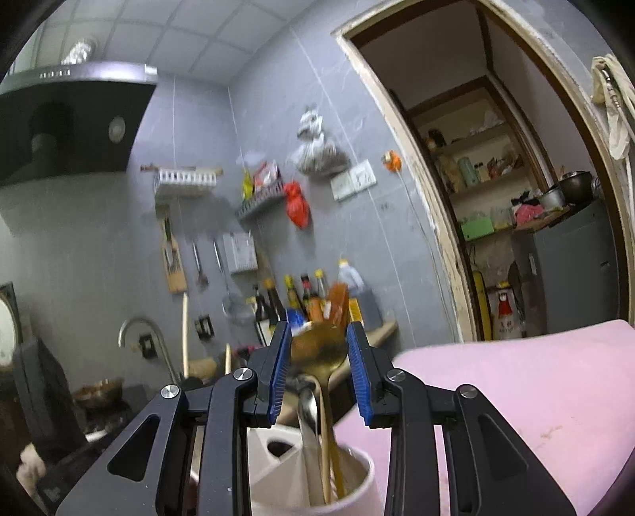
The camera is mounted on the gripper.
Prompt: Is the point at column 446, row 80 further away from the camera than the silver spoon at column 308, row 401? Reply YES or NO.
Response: YES

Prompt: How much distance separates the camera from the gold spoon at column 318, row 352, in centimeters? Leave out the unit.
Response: 10.8

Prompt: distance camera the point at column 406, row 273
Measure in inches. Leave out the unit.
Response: 29.4

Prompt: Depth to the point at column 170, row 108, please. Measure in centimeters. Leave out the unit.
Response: 88.9

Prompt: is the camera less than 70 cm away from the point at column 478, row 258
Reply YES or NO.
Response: NO

